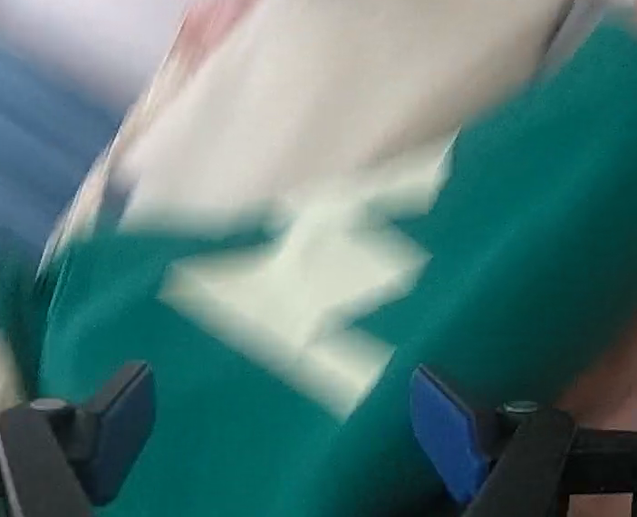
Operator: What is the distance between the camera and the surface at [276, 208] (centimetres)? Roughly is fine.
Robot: About 31 centimetres.
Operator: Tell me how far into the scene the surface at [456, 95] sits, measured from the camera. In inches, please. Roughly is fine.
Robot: About 10 inches.
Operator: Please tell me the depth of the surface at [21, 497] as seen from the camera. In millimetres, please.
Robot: About 67 millimetres.
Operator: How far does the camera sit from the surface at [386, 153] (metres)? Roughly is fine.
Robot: About 0.27 metres.
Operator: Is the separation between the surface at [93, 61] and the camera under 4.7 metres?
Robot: Yes.
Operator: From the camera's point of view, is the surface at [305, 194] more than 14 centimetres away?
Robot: Yes.
